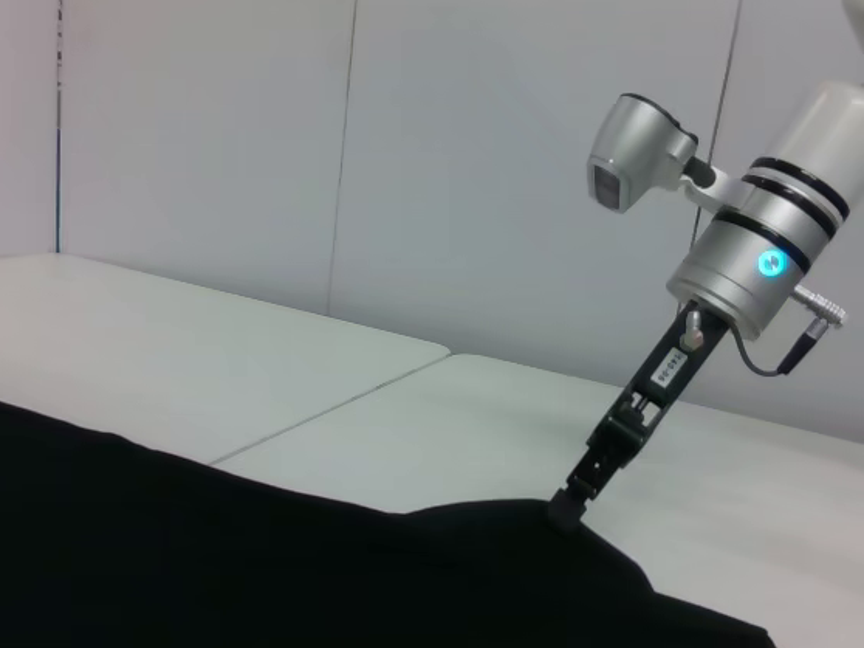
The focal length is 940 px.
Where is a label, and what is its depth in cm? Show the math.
Position in the image: (675, 358)
Endpoints: (658, 383), (681, 352)
Size in pixels = sqrt((681 - 658)^2 + (383 - 352)^2) = 39 px
Physical size ≈ 2.0 cm
Distance = focal length * physical size / size in pixels = 940 * 2.0 / 39 = 48.2 cm
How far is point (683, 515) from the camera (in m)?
0.62
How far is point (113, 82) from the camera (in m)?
1.07
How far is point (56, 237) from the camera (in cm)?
115.1
